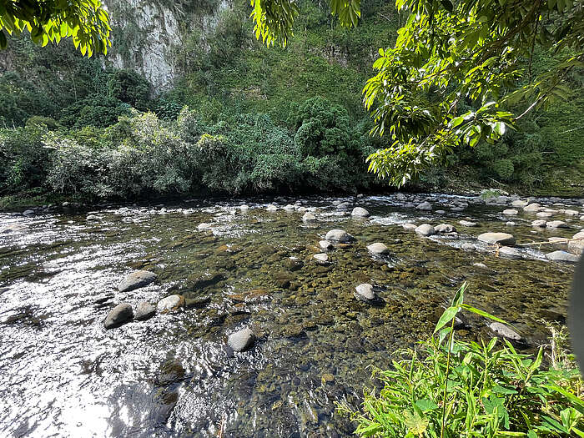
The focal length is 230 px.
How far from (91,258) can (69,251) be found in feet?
3.50

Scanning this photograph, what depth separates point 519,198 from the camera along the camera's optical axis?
479 inches

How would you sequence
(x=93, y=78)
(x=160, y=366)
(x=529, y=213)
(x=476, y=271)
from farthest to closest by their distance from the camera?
(x=93, y=78) → (x=529, y=213) → (x=476, y=271) → (x=160, y=366)

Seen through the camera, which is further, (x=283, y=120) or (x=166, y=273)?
(x=283, y=120)

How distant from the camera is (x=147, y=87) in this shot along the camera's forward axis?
22.5 metres

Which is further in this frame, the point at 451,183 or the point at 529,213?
the point at 451,183

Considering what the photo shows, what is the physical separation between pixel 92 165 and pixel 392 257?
14.5 metres

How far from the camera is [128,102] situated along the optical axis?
21125 millimetres

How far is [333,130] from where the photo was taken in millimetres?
13094

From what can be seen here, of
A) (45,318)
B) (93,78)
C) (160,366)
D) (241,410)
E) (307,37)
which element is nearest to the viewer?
(241,410)

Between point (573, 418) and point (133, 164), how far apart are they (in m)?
15.3

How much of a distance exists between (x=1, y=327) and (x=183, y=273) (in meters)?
2.37

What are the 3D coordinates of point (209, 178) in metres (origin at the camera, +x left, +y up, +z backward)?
(4.70, 2.34, -13.36)

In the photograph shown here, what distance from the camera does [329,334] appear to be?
3012 millimetres

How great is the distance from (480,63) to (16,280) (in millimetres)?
7675

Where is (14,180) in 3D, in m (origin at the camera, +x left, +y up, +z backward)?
(14.05, 1.94, -11.83)

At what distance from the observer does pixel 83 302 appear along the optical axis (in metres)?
3.70

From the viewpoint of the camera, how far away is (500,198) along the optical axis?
11.7 metres

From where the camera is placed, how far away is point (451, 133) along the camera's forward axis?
79.0 inches

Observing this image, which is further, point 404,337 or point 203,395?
point 404,337

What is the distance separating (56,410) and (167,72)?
30.7 metres

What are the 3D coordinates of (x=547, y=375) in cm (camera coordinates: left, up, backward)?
(-129, -79, -118)

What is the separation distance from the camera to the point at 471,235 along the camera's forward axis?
6.48m
